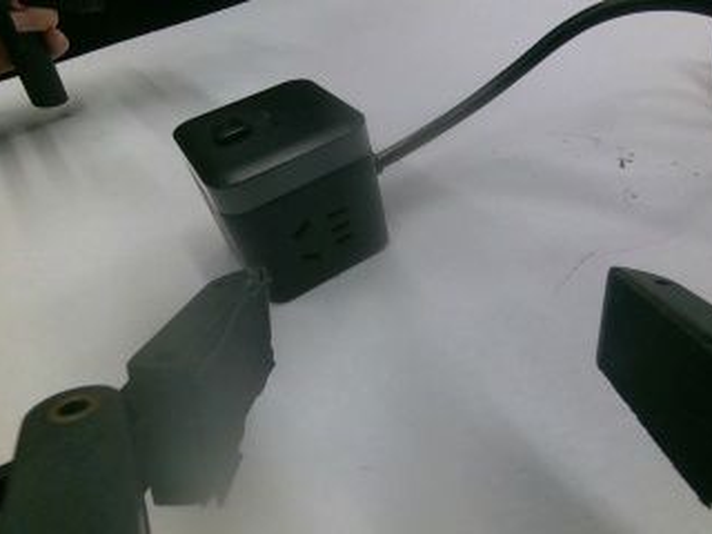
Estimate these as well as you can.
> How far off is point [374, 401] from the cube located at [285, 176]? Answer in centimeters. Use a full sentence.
Going straight from the cube located at [285, 176] to point [374, 401] covers 7.8 centimeters.
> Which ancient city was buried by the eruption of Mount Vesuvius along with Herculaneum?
Pompeii
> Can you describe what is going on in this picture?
A dark cube-shaped power outlet with a cable sits on a pale surface. Two dark gripper fingers reach in from the lower left and the right. Part of a hand holding a dark object shows in the top left corner.
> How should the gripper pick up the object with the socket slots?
Grip it firmly by two opposite sides of its body, and avoid pulling on the cable.
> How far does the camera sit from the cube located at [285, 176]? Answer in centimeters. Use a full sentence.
The cube located at [285, 176] sits 16.0 centimeters from the camera.
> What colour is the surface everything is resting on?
The surface is white, looking a little grey in the shadows.
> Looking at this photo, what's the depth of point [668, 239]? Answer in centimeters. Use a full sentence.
From the lens, point [668, 239] is about 17.5 centimeters away.
